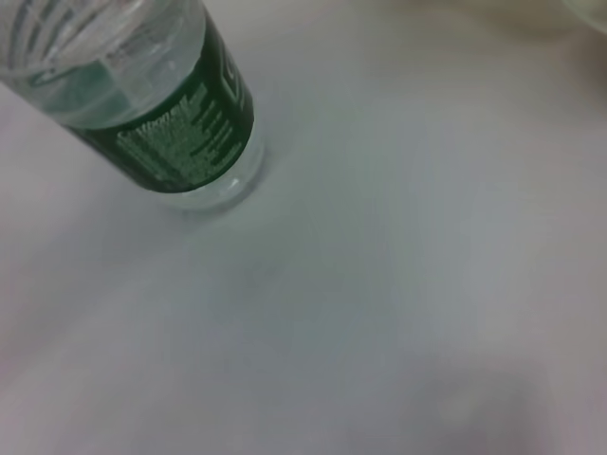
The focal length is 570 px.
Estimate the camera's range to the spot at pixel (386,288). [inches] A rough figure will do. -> 9 inches
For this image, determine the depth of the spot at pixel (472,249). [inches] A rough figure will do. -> 9 inches
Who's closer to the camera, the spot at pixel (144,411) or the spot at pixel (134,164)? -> the spot at pixel (134,164)
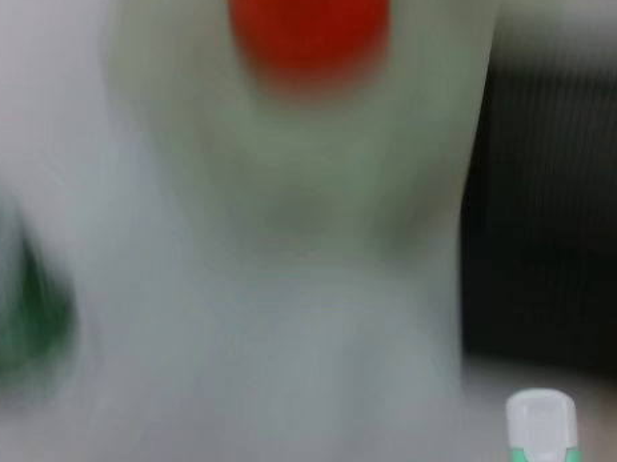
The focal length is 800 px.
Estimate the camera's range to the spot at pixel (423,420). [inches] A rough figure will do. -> 13 inches
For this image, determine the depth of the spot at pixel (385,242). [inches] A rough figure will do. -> 14 inches
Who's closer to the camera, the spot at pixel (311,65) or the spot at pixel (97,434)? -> the spot at pixel (97,434)
